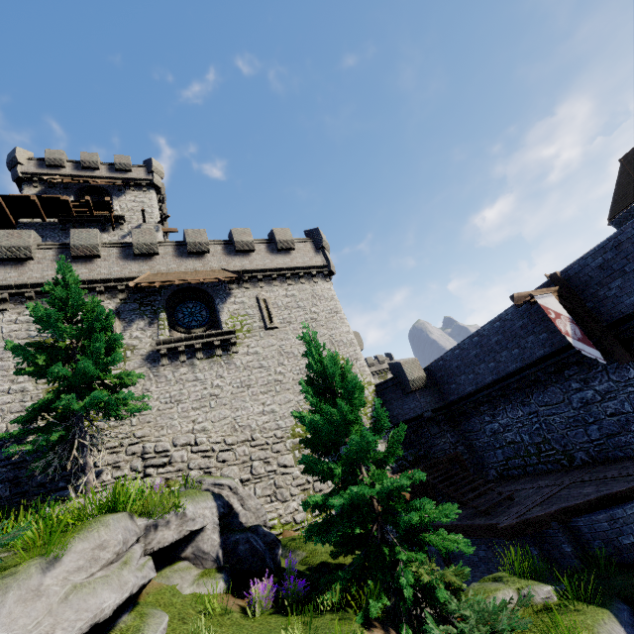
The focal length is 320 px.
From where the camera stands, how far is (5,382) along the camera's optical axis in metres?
14.0

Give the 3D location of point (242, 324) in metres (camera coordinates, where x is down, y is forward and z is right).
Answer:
(0.45, 19.17, -4.52)

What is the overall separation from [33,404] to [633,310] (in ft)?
68.6

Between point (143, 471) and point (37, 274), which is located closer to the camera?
point (143, 471)

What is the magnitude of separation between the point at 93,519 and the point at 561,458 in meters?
17.3

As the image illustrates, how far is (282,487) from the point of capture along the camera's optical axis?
14.6 meters

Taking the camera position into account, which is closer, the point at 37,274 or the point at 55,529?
the point at 55,529

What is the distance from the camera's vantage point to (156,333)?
17.2m

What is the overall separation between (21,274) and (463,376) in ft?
78.9

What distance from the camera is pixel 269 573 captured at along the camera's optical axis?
29.2 feet

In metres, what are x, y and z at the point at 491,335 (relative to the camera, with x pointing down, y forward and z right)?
(0.92, 15.83, 8.73)

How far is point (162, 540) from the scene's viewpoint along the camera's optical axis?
7.43m

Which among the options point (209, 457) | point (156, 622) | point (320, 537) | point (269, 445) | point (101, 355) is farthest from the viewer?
point (269, 445)

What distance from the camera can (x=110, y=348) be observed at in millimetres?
11758

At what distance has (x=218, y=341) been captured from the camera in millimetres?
17641

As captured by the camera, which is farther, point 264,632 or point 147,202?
point 147,202

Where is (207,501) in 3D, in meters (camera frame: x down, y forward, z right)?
(5.46, 9.38, -3.24)

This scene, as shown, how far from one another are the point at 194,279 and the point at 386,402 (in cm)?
1398

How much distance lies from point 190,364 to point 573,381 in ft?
58.6

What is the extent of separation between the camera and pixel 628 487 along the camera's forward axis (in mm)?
9102

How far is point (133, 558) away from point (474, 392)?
645 inches

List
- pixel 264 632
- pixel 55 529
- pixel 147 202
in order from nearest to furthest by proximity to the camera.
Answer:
pixel 55 529
pixel 264 632
pixel 147 202

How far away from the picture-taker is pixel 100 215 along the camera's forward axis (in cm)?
2617
